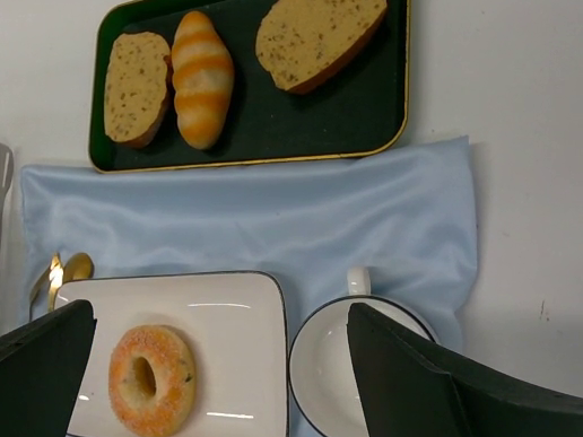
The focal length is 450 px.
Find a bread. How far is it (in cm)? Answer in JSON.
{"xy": [139, 66], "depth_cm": 43.5}
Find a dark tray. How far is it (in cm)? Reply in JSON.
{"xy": [353, 116], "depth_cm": 36.6}
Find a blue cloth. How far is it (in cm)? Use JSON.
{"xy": [392, 211], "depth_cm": 33.4}
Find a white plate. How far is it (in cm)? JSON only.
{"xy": [229, 318], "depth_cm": 38.1}
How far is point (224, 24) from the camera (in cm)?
42.4
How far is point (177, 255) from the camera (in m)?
0.42
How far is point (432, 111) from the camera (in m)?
0.34
